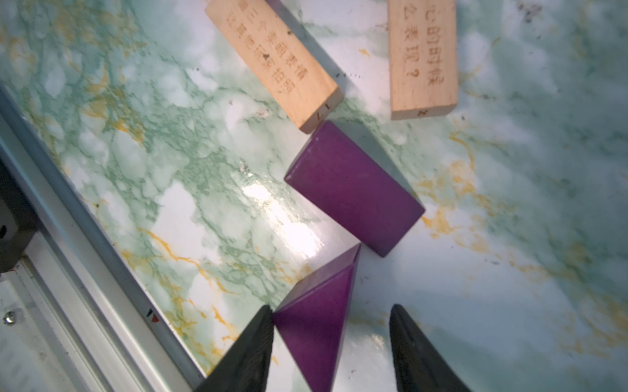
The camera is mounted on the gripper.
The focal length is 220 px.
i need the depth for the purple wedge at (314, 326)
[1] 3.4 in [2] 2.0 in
1
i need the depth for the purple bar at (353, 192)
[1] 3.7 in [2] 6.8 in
1
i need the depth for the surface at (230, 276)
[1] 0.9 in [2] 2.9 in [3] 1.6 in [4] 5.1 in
4
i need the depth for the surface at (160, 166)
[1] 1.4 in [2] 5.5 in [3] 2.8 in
2
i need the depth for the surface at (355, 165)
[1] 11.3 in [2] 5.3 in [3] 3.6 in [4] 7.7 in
3
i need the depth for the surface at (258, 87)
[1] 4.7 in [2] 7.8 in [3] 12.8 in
1
